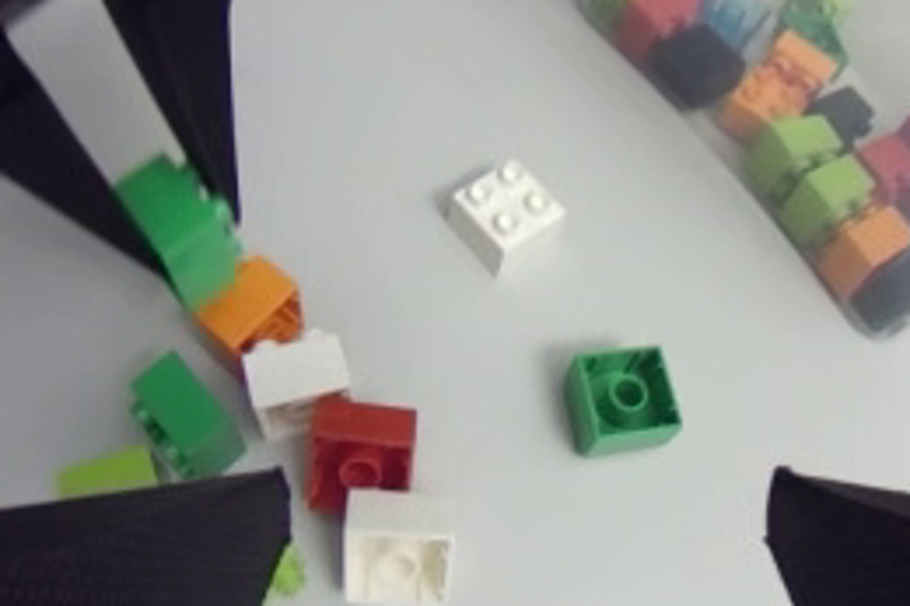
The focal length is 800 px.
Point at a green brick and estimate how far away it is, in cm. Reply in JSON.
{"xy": [621, 401], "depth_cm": 27.9}
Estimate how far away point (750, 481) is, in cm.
28.3
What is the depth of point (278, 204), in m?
0.303
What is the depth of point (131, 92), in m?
0.318
